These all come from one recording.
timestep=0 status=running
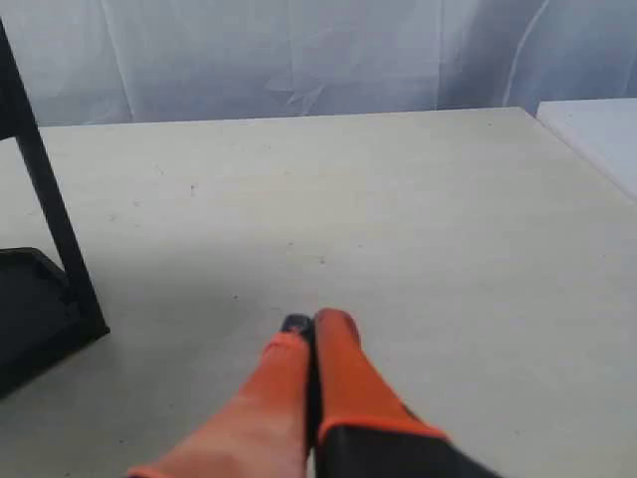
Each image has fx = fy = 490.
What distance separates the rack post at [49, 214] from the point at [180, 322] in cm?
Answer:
12.5
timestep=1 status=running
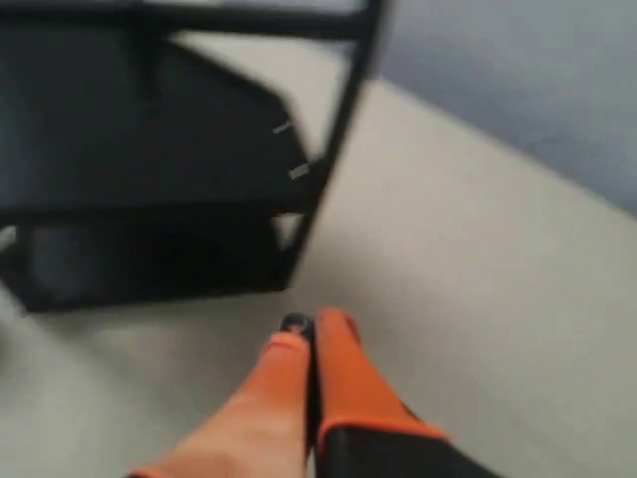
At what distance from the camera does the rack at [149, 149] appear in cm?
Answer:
33.6
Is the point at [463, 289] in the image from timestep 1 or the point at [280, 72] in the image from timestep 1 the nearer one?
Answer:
point at [463, 289] in the image from timestep 1
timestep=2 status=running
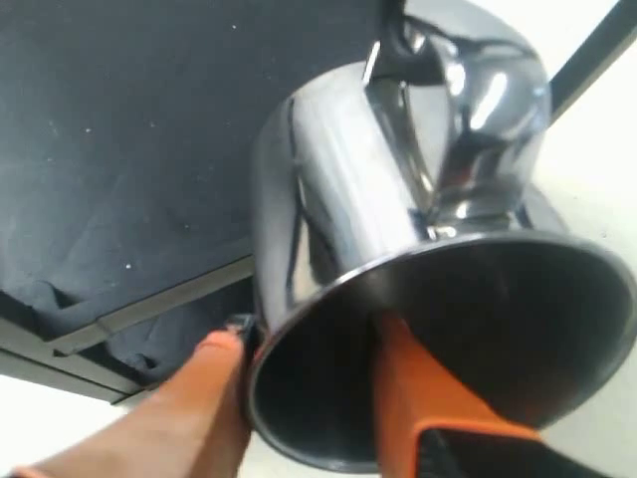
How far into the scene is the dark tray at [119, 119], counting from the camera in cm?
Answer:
20.0
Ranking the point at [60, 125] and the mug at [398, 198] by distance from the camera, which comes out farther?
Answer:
point at [60, 125]
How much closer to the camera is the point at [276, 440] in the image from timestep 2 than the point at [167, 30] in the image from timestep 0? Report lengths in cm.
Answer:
56.9
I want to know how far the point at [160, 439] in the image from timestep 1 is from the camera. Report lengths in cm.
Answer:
39.5
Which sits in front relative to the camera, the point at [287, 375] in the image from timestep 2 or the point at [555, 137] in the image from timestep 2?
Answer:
point at [287, 375] in the image from timestep 2
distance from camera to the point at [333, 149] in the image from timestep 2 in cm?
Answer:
9.9
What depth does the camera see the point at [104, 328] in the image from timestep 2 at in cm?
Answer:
16.3
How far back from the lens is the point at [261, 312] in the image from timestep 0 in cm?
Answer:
36.9
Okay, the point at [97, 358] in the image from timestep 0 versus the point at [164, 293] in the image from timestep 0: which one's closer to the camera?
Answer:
point at [97, 358] in the image from timestep 0
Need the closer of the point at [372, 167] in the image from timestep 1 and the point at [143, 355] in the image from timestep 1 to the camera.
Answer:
point at [143, 355] in the image from timestep 1
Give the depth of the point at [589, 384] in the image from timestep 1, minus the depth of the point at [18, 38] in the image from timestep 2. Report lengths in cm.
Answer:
29.8
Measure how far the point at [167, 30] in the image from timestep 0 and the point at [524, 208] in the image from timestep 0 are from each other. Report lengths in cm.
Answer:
52.1
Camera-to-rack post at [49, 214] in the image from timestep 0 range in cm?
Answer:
27.8
